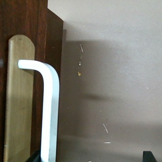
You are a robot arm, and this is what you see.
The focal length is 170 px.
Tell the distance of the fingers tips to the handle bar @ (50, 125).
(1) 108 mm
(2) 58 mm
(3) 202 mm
2
